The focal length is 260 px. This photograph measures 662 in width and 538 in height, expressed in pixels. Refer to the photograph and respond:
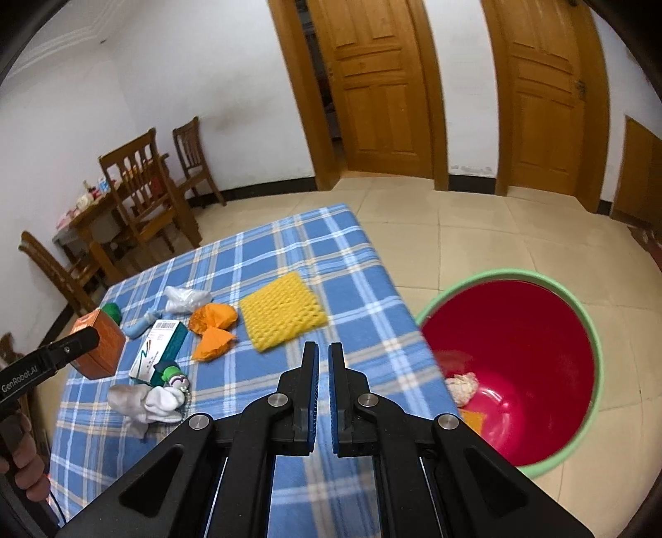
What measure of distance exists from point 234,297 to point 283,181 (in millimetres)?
1891

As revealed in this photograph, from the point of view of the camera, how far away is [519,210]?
124.1cm

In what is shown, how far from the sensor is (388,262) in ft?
3.778

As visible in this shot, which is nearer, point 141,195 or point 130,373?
point 130,373

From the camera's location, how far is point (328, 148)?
1.801 meters

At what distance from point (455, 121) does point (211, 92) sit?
1843mm

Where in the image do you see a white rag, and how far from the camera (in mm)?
(145, 404), 176 mm

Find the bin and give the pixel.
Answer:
[588,331]

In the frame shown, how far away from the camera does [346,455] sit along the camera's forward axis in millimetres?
65

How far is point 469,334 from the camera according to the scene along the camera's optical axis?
331 mm

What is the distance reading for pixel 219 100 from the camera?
5.068 feet

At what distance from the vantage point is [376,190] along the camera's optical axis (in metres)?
1.741

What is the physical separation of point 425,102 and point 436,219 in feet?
2.877

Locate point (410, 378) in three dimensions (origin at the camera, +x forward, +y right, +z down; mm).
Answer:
(184, 67, 75)

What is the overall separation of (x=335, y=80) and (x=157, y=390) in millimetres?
2213

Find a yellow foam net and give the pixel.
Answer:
[284, 317]

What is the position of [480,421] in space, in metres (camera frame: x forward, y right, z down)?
(0.330, 0.262, 0.234)

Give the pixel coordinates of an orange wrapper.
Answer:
(213,331)

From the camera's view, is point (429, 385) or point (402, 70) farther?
point (402, 70)

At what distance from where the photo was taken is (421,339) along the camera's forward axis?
0.207m

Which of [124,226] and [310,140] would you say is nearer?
[310,140]
